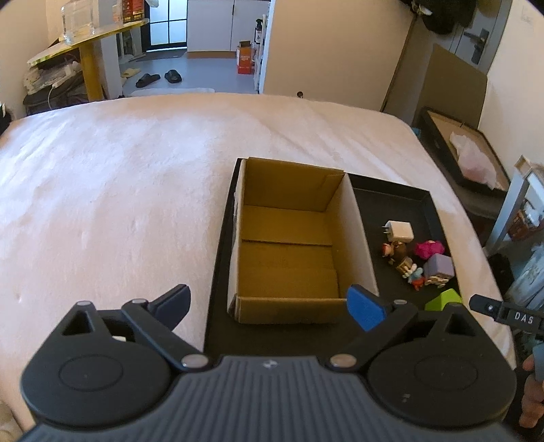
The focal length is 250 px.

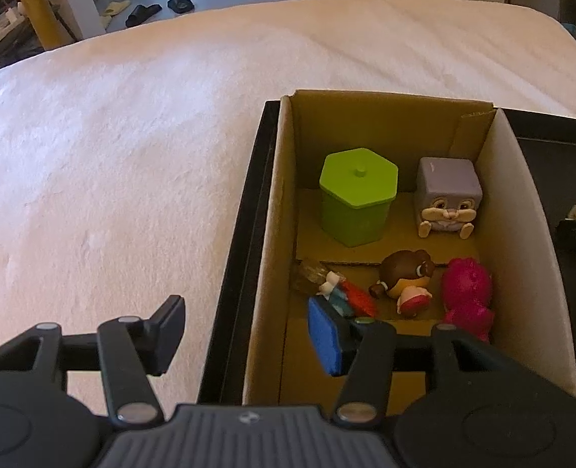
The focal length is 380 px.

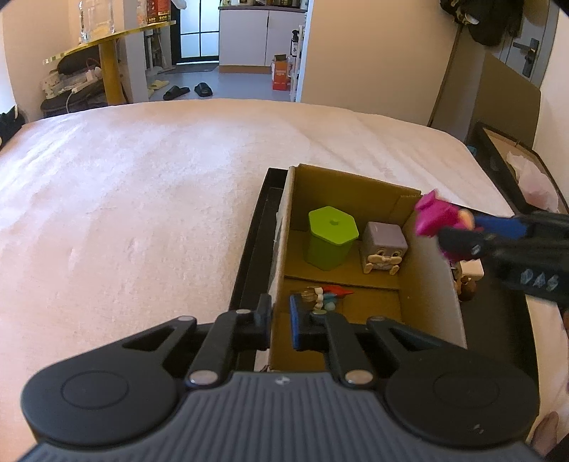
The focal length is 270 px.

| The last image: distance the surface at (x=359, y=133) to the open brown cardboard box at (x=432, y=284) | 0.461 m |
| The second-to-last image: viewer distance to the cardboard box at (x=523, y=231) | 0.193 m |
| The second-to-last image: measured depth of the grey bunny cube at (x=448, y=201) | 0.250 m |
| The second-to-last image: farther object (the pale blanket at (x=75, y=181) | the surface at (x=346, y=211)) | the pale blanket at (x=75, y=181) |
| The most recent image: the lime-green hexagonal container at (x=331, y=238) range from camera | 0.264 m |
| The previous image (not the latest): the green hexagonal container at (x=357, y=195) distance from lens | 0.242 m |
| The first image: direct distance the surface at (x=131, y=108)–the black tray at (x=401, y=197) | 0.783 m |
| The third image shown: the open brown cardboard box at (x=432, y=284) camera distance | 0.224 m |
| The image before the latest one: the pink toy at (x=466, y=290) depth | 0.219 m |
